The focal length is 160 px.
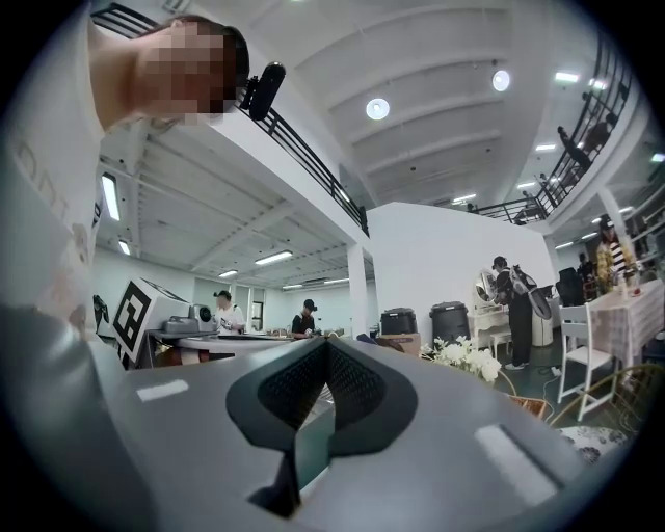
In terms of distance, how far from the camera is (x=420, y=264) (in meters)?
3.054

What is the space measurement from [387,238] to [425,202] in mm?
5406

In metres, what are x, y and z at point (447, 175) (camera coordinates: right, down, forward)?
(4.890, -3.613, 5.172)

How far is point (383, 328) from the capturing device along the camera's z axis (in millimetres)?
2452

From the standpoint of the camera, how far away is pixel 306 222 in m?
2.703

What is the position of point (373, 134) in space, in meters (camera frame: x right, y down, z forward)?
(1.403, -4.126, 4.187)

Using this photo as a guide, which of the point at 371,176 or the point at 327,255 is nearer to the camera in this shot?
the point at 327,255

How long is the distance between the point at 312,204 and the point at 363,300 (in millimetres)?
1799

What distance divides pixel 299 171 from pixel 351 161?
326.6 centimetres

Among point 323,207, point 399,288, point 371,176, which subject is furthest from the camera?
point 371,176

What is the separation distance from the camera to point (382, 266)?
3.504 meters

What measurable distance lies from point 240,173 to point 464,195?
9.034m

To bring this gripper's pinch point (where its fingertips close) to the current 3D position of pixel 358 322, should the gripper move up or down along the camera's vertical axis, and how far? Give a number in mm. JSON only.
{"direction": "down", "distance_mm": 995}

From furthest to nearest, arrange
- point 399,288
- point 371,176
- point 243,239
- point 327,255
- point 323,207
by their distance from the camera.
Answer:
point 371,176, point 327,255, point 399,288, point 243,239, point 323,207

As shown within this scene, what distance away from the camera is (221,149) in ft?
3.396

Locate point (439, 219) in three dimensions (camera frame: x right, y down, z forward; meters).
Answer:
(2.430, -0.932, 3.041)

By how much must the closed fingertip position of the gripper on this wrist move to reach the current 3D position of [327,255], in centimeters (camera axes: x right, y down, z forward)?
(-5.8, -21.0, 378.9)

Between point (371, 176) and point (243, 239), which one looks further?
point (371, 176)

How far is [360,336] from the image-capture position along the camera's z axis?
5.510 feet

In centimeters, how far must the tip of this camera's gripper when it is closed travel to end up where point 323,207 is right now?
215.4

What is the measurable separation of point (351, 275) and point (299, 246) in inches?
58.16

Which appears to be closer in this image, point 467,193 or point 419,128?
point 419,128

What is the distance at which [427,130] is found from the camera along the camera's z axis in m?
3.748

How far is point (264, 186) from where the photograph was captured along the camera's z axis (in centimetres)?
182.1

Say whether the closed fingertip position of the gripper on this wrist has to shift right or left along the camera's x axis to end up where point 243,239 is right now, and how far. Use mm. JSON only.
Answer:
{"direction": "left", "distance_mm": 1594}

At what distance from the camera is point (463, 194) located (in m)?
5.980

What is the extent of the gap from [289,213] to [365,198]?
436.6cm
